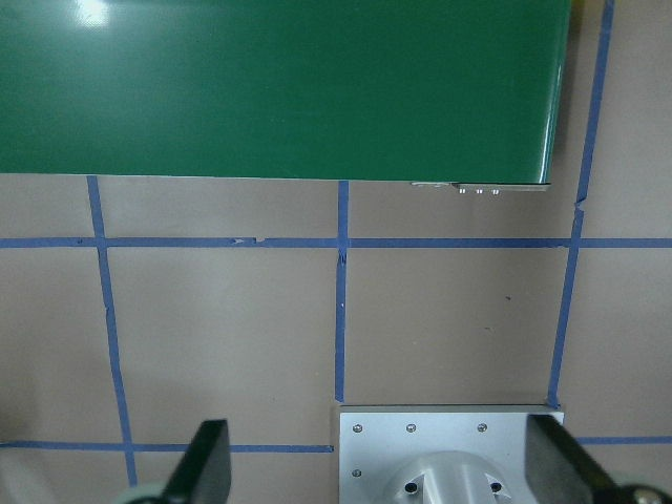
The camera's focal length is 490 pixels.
Along the optical axis, the surface at (4, 452) is offset behind the surface at (102, 130) by eighteen centimetres.
In this image, the depth of the surface at (227, 97) is roughly thirty-nine centimetres.
The estimated depth of the surface at (641, 126) from the camera is forty-seven centimetres.
The 3D distance between the surface at (4, 452) and the surface at (153, 321) comes to twenty-six centimetres.
The image puts the surface at (153, 321) at a depth of fifty-two centimetres.
The distance between the lens and the surface at (222, 85) is thirty-eight centimetres.
